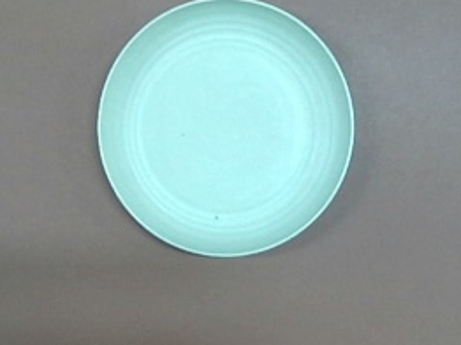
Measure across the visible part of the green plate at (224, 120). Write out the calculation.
Actual size ~ 22.5 cm
Edges: (99, 126), (352, 126)
Apparent size = 352 - 99 = 253 px
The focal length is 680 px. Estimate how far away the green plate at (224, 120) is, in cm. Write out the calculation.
Depth = focal length * actual size / apparent size = 680 * 22.5 / 253 = 60.5 cm
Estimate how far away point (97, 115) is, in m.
0.60
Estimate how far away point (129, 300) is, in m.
0.64
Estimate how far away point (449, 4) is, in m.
0.60
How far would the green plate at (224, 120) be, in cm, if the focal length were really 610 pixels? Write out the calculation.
Depth = focal length * actual size / apparent size = 610 * 22.5 / 253 = 54.2 cm
